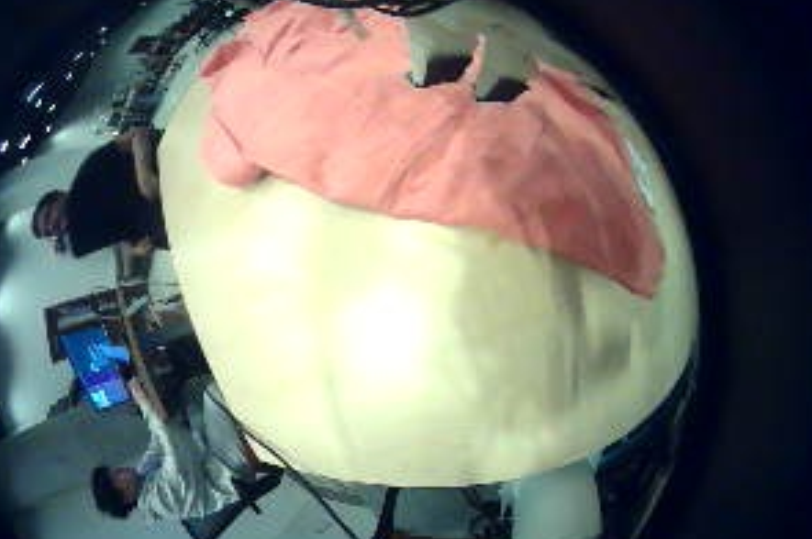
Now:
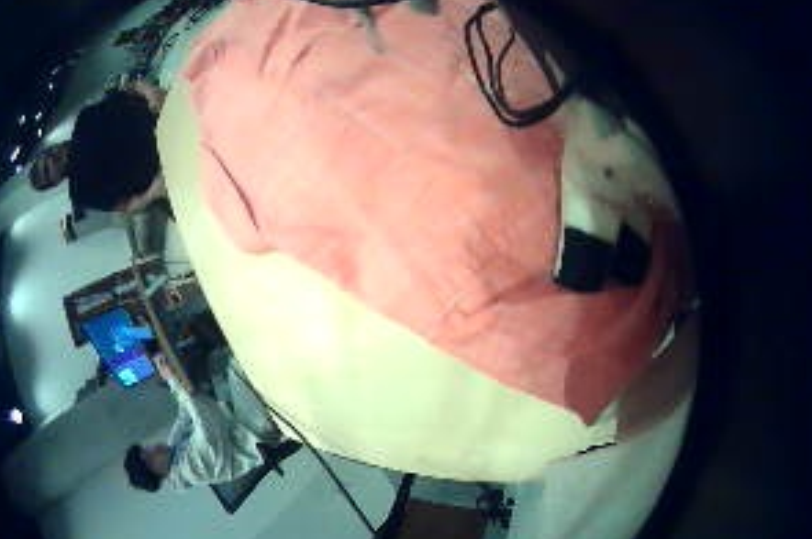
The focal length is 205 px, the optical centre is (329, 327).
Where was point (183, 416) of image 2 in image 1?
[154, 445]
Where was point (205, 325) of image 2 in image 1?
[183, 350]
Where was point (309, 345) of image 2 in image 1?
[288, 349]
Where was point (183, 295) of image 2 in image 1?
[163, 323]
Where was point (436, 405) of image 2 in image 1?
[417, 400]
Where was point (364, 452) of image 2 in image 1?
[346, 468]
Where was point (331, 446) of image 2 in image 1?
[310, 467]
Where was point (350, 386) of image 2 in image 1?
[329, 390]
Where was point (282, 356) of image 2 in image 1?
[260, 365]
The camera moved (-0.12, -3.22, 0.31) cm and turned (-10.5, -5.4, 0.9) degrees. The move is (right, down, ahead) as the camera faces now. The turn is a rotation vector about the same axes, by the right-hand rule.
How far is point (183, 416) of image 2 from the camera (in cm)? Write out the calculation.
Match in image 1: (154, 445)
Lens distortion: too large to triangulate
Estimated depth: about 108.0 cm
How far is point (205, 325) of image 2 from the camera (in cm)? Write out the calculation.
Match in image 1: (183, 350)
Lens distortion: too large to triangulate
Estimated depth: about 173.4 cm
